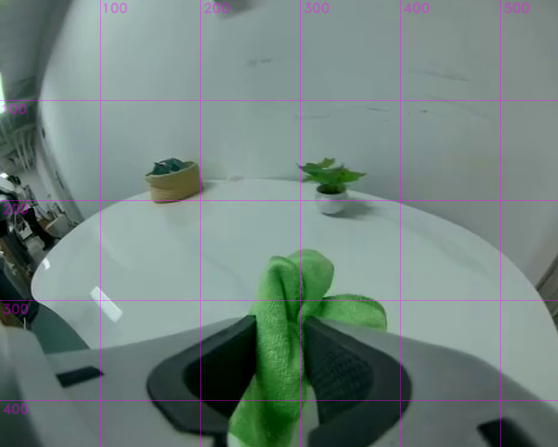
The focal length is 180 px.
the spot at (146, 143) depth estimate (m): 0.652
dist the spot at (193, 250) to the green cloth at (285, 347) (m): 0.253
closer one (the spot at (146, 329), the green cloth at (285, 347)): green cloth at (285, 347)
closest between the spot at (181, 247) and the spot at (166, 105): spot at (181, 247)
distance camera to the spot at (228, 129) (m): 0.498
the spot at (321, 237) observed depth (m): 0.284
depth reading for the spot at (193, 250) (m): 0.294
